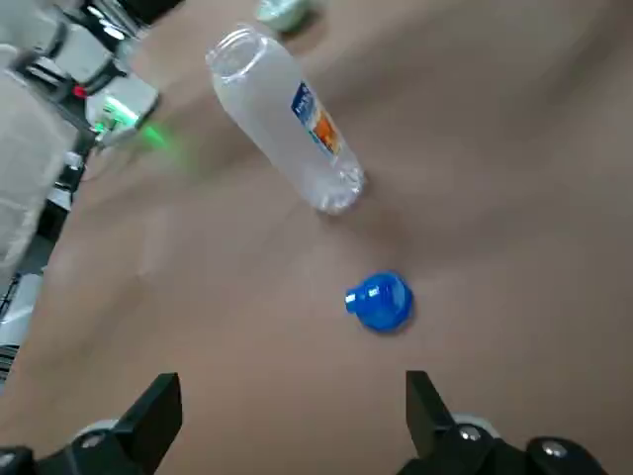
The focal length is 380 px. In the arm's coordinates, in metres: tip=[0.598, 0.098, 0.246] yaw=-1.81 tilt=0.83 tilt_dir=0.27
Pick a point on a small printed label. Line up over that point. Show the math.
Small printed label: pixel (309, 111)
Where the gripper would land: (437, 434)
Gap right in the picture ≈ -0.051 m
Gap up in the picture ≈ 0.302 m
Picture right, in the arm's axes = (cos(yaw), sin(yaw)) = (cos(-1.81), sin(-1.81)) = (-0.237, -0.972)
Picture up, in the arm's axes = (-sin(yaw), cos(yaw)) = (0.972, -0.237)
Move = gap right × picture right + gap up × picture up = -0.051 × (-0.237, -0.972) + 0.302 × (0.972, -0.237) = (0.306, -0.022) m
New position = tip + move = (0.598, 0.098) + (0.306, -0.022) = (0.904, 0.076) m
Distance to move = √(0.306² + (-0.022)²) = 0.307 m
Lined up before moving (within 0.02 m)? 0.307 ≥ 0.02, so no
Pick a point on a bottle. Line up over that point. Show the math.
Bottle: pixel (262, 89)
Where the gripper would land: (437, 434)
Gap right in the picture ≈ -0.073 m
Gap up in the picture ≈ 0.287 m
Picture right, in the arm's axes = (cos(yaw), sin(yaw)) = (cos(-1.81), sin(-1.81)) = (-0.237, -0.972)
Picture up, in the arm's axes = (-sin(yaw), cos(yaw)) = (0.972, -0.237)
Move = gap right × picture right + gap up × picture up = -0.073 × (-0.237, -0.972) + 0.287 × (0.972, -0.237) = (0.296, 0.003) m
New position = tip + move = (0.598, 0.098) + (0.296, 0.003) = (0.894, 0.101) m
Distance to move = √(0.296² + 0.003²) = 0.296 m
Lined up before moving (within 0.02 m)? 0.296 ≥ 0.02, so no
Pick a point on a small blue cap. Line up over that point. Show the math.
Small blue cap: pixel (381, 302)
Where the gripper would land: (437, 434)
Gap right in the picture ≈ -0.033 m
Gap up in the picture ≈ 0.125 m
Picture right, in the arm's axes = (cos(yaw), sin(yaw)) = (cos(-1.81), sin(-1.81)) = (-0.237, -0.972)
Picture up, in the arm's axes = (-sin(yaw), cos(yaw)) = (0.972, -0.237)
Move = gap right × picture right + gap up × picture up = -0.033 × (-0.237, -0.972) + 0.125 × (0.972, -0.237) = (0.129, 0.002) m
New position = tip + move = (0.598, 0.098) + (0.129, 0.002) = (0.727, 0.100) m
Distance to move = √(0.129² + 0.002²) = 0.129 m
Lined up before moving (within 0.02 m)? 0.129 ≥ 0.02, so no
